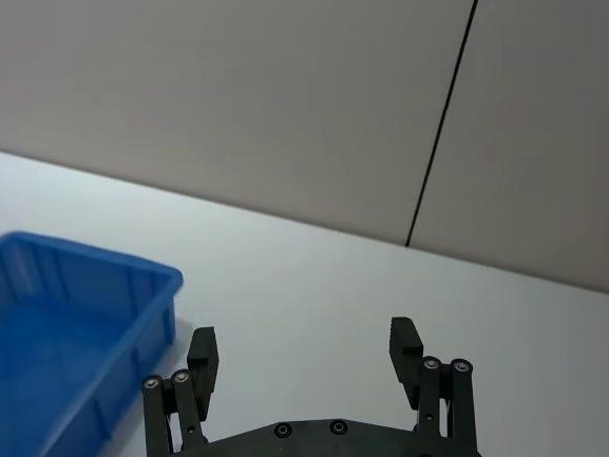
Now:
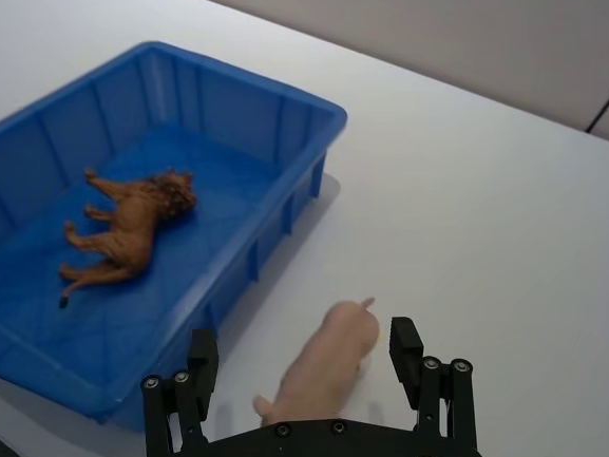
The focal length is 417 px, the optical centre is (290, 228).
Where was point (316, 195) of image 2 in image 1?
[171, 342]
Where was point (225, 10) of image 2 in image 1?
[99, 178]
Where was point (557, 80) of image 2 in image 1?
[369, 209]
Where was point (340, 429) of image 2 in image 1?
on the gripper
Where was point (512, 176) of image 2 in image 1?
[342, 293]
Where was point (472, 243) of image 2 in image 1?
[307, 360]
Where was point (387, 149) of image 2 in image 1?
[237, 287]
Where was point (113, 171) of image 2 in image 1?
out of view
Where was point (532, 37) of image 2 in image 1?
[341, 181]
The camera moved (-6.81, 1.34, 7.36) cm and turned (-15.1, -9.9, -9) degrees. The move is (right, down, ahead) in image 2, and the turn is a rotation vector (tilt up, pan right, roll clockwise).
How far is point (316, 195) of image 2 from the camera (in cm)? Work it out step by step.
Match in image 1: (171, 342)
Lens distortion: small
Corrected for the turn = (171, 342) rotated by (15.1, 9.9, 9) degrees = (242, 215)
Shift in x = 242 − 316 = -74 px
Pixels from centre = 242 − 290 = -48 px
Depth = (focal length × move right − pixels from centre × move ahead) ÷ shift = (417 × (-6.81) − (-48) × 7.36) ÷ (-74) = (-2839.77 − (-353.28)) ÷ (-74) = -2486.49 ÷ (-74) = 33.6 cm
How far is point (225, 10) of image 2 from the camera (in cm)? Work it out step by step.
Match in image 1: (99, 178)
Lens distortion: small
Corrected for the turn = (99, 178) rotated by (15.1, 9.9, 9) degrees = (188, 42)
Shift in x = 188 − 225 = -37 px
Pixels from centre = 188 − 290 = -102 px
Depth = (focal length × move right − pixels from centre × move ahead) ÷ shift = (417 × (-6.81) − (-102) × 7.36) ÷ (-37) = (-2839.77 − (-750.72)) ÷ (-37) = -2089.05 ÷ (-37) = 56.5 cm
